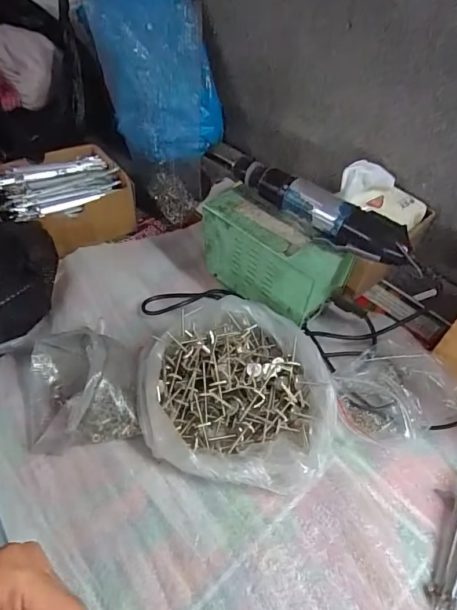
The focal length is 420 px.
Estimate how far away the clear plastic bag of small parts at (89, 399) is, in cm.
39.5
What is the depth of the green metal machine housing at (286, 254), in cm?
47.5
